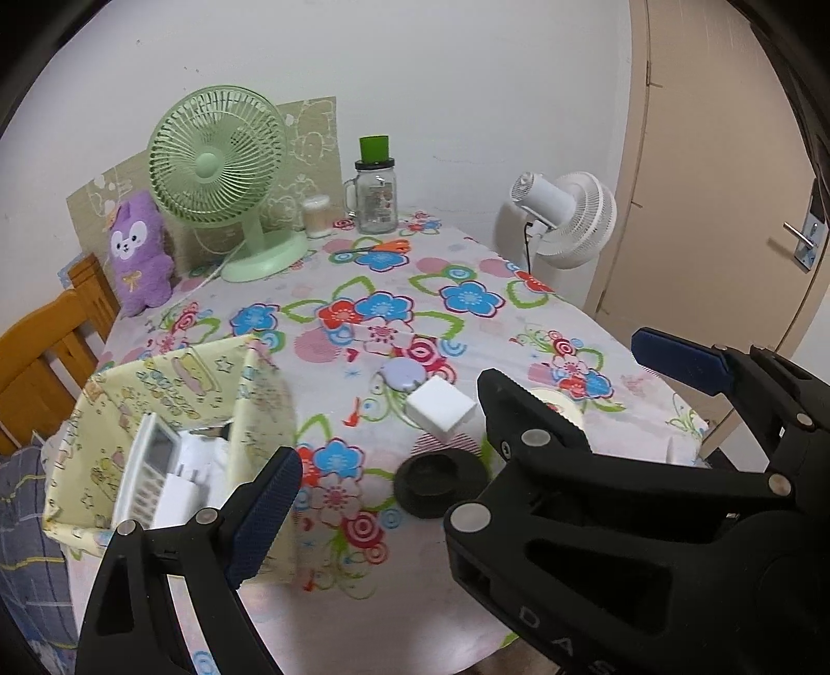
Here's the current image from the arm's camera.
From this photo, how wide is the white charger block @ <436, 406>?
a) 0.085 metres
b) 0.046 metres
b
What is the distance between the camera and the white charger block @ <436, 406>?
a) 0.756 metres
b) 0.438 metres
c) 0.253 metres
c
